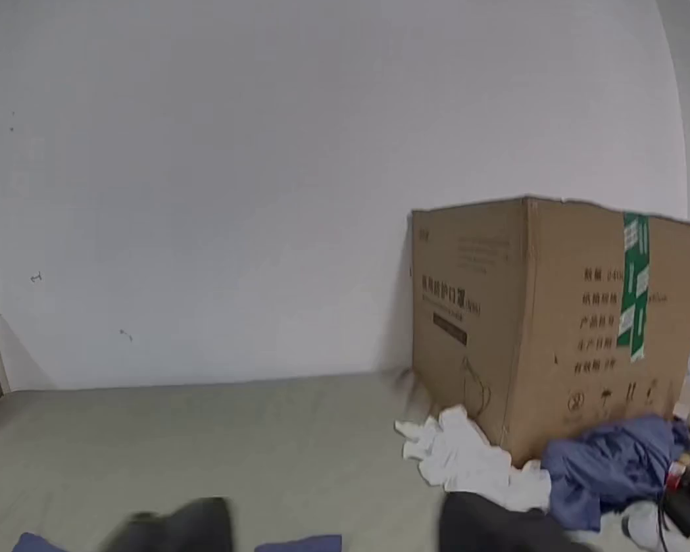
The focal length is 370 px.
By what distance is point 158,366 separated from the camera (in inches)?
42.27

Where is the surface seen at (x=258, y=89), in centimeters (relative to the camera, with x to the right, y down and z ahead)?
(-25.3, -56.7, 102.9)

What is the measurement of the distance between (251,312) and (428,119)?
31.83 inches

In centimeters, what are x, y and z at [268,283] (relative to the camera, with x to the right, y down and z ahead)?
(-22.8, 1.9, 109.7)

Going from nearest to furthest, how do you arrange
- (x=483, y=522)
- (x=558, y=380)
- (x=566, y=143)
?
1. (x=483, y=522)
2. (x=558, y=380)
3. (x=566, y=143)

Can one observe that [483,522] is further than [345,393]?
No

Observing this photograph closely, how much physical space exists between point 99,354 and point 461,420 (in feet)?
3.633

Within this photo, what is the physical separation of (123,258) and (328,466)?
0.868m

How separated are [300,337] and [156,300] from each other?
46.3cm

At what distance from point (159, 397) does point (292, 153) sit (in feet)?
2.646

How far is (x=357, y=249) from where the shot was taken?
3.679 ft

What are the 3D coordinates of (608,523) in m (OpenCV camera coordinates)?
(0.429, 0.372, 0.405)

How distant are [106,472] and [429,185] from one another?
1.136m

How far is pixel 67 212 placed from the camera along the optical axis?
984mm

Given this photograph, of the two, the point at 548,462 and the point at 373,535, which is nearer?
the point at 373,535

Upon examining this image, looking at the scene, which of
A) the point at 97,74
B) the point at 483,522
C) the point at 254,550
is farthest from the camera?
the point at 97,74

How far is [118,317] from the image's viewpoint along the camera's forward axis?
1.043 metres

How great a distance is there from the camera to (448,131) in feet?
3.658

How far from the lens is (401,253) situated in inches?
44.92

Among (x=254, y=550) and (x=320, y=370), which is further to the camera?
(x=320, y=370)

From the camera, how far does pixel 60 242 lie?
991mm

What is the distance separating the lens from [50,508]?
0.442 m

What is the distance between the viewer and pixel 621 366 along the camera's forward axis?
0.582 metres
